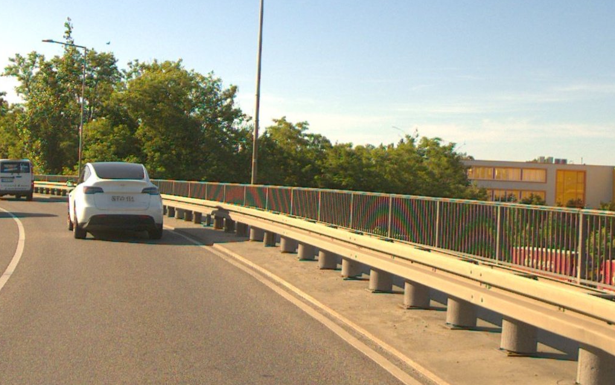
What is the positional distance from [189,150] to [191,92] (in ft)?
15.8

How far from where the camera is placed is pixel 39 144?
64053 mm

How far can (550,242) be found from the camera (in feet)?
44.8

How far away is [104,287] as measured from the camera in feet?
40.4

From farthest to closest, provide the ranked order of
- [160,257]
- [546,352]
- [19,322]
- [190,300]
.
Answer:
1. [160,257]
2. [190,300]
3. [19,322]
4. [546,352]

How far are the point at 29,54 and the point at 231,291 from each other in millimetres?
61271

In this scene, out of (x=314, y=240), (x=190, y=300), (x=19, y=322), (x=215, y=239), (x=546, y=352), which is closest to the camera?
(x=546, y=352)

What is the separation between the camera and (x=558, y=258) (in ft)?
44.4

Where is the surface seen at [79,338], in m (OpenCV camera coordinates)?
(-2.04, 1.26, 8.67)

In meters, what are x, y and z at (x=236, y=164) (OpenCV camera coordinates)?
(-5.21, -1.98, 72.03)

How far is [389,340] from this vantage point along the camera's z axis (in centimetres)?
869

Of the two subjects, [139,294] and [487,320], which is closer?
[487,320]

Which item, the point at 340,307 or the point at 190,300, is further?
the point at 190,300

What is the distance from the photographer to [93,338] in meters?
8.84

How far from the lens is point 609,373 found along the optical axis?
262 inches

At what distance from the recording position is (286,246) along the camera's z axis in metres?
17.0

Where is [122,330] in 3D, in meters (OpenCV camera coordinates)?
(-1.75, 1.25, 9.15)

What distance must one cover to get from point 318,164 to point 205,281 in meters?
56.6

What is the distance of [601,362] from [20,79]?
235 ft

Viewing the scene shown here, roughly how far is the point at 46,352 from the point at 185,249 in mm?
10058

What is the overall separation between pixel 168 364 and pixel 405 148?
61.2 meters

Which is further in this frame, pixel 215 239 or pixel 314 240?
pixel 215 239

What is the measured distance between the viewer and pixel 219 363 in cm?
770
